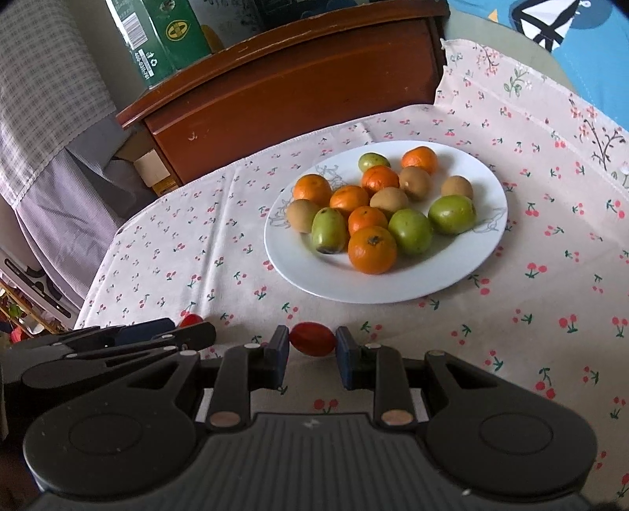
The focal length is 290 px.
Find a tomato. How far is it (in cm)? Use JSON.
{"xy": [313, 339], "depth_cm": 13.5}
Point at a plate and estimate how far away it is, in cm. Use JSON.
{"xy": [330, 277], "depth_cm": 19.4}
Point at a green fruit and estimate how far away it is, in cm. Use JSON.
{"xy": [453, 213], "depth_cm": 17.4}
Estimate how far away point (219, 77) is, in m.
0.313
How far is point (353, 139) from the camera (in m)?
0.341
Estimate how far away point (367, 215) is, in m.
0.198
